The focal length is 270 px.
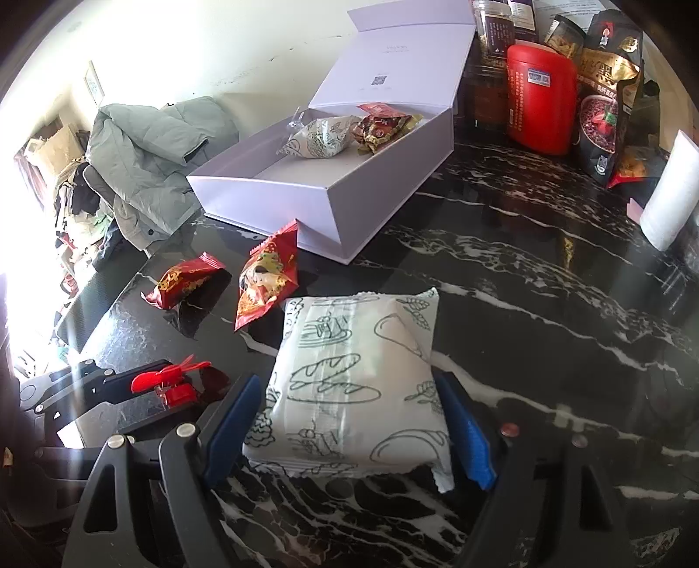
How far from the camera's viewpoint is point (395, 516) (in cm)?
8.8

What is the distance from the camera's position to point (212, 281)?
207 millimetres

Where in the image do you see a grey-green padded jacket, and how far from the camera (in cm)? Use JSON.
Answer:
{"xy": [149, 152], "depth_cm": 54.3}

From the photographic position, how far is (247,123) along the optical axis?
2.327ft

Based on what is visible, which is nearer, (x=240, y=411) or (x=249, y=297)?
(x=240, y=411)

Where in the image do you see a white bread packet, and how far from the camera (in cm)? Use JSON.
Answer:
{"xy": [358, 380], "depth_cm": 8.9}

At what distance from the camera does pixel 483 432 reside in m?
0.07

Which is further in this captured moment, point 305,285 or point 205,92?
point 205,92

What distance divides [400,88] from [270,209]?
0.25 metres

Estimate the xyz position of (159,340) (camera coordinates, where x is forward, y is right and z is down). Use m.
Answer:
(0.180, -0.154, 0.031)

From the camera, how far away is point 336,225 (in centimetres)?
15.9

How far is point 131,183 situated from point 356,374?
78.3 cm

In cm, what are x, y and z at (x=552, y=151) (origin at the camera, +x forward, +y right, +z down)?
(23.7, 27.4, -20.2)

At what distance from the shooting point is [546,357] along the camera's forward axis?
4.50 inches

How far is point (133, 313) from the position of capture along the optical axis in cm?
21.2

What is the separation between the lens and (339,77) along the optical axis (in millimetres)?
308

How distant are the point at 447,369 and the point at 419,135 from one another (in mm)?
189

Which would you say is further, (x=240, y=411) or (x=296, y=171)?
(x=296, y=171)

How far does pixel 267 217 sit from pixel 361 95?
0.24 metres

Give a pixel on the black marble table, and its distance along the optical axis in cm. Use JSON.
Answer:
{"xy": [546, 271], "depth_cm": 14.6}
